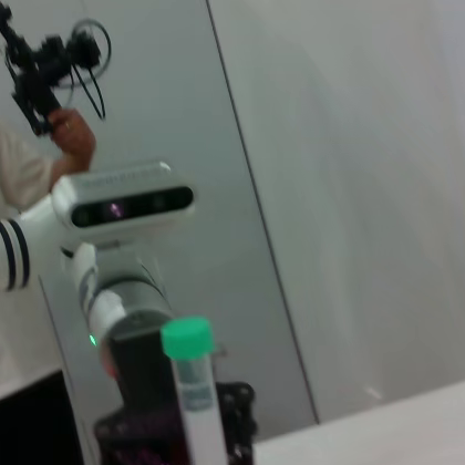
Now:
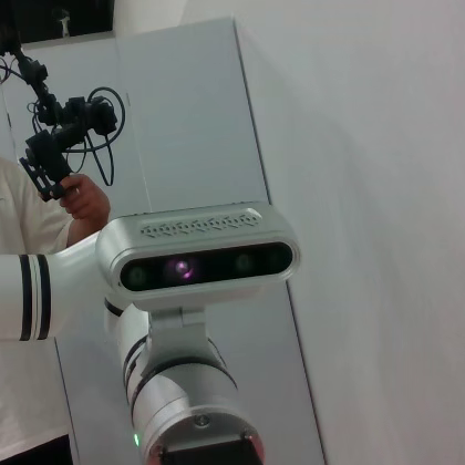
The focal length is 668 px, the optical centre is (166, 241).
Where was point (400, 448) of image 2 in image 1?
[371, 355]
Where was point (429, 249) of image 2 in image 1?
[390, 170]
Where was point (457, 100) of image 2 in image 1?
[412, 24]
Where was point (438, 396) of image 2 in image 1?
[404, 305]
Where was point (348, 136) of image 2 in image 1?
[310, 63]
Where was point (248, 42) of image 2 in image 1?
out of view
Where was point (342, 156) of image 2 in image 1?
[306, 83]
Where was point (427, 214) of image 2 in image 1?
[388, 136]
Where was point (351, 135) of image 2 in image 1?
[313, 62]
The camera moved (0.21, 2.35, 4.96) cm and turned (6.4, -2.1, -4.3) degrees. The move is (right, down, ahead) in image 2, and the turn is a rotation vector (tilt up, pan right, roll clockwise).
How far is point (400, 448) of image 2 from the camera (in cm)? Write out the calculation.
In image 1: (371, 355)
Lens distortion: small
Corrected for the turn = (371, 355) rotated by (-6.4, 2.1, 4.3) degrees = (392, 452)
Disparity in x = 392 − 400 = -8 px, too small to triangulate
Depth by eye ≈ 131.5 cm
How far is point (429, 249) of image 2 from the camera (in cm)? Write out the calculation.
In image 1: (390, 170)
Lens distortion: small
Corrected for the turn = (390, 170) rotated by (-6.4, 2.1, 4.3) degrees = (419, 262)
Disparity in y = 262 − 249 = 13 px
Pixels from centre = 262 − 241 = 21 px
Depth = (focal length × move down − pixels from centre × move ahead) / disparity = (668 × 2.35 − 21 × 4.96) / 13 = (1569.8 − 104.16) / 13 = 1465.64 / 13 = 112.7 cm
